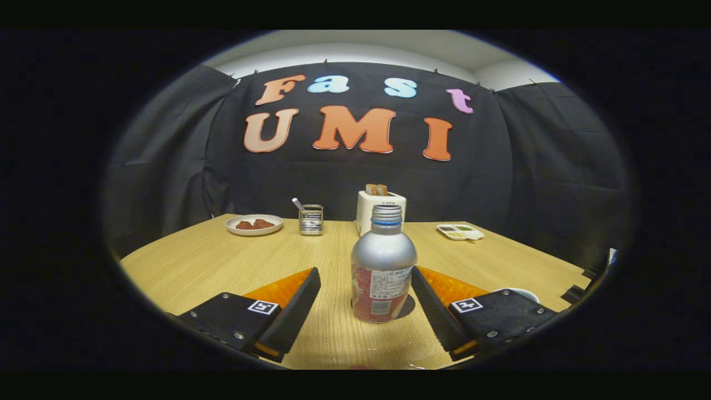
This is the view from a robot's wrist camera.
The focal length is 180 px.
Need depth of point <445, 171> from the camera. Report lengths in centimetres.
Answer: 69.6
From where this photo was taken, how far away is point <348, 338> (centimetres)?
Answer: 15.5
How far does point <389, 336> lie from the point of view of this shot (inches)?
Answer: 6.2
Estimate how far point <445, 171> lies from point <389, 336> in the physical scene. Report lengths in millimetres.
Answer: 720
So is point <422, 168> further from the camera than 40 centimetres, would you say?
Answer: yep
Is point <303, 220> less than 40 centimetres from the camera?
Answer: nope
